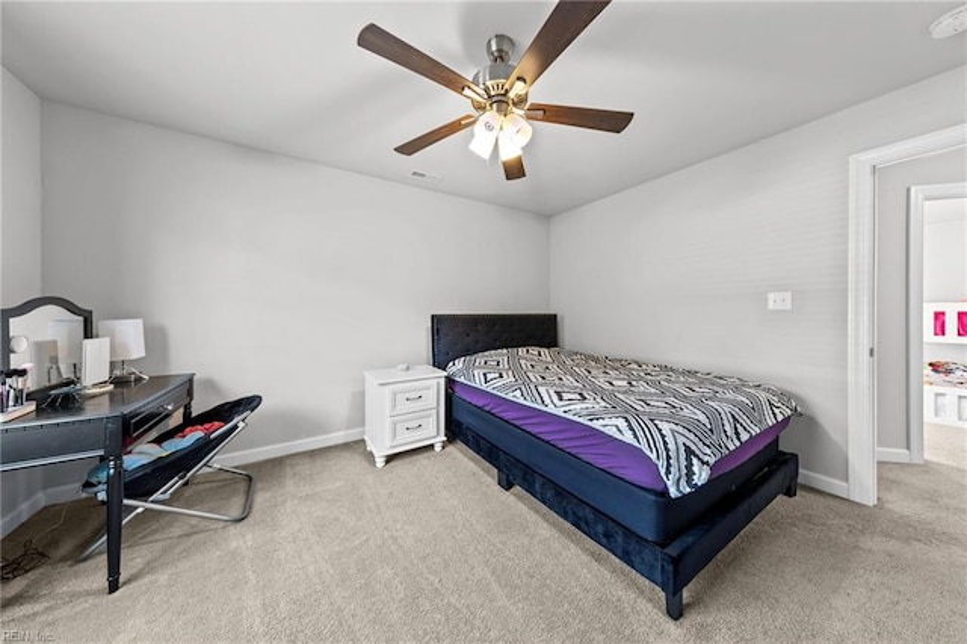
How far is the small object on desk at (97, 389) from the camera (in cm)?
179.1
